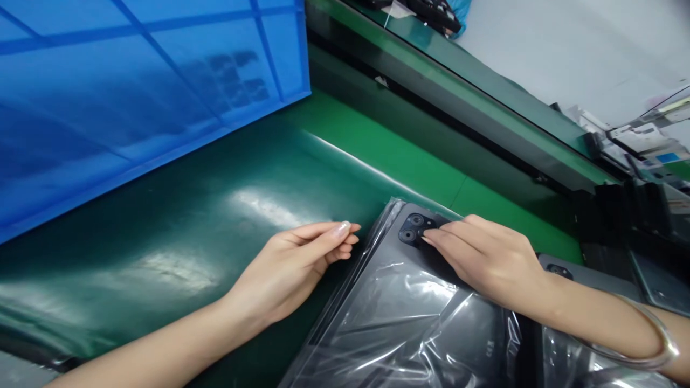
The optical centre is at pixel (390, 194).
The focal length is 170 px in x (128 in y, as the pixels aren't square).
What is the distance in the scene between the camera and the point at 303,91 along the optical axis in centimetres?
30.1

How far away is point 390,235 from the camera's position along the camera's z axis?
0.571 ft

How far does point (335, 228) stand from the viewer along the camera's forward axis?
155mm

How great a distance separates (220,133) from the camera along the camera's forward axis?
0.235 metres

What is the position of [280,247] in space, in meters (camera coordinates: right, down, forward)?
(-0.094, 0.060, 0.147)

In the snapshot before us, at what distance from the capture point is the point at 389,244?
0.169 metres

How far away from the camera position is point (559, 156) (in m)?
0.608

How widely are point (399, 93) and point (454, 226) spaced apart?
491 mm

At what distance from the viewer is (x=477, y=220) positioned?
0.497ft

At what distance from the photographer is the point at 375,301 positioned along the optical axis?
145mm

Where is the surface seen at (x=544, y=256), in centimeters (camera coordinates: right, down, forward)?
(17.0, 9.0, 18.7)

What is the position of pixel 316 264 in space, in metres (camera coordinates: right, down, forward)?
(-0.073, 0.094, 0.171)

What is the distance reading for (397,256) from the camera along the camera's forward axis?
0.542 feet
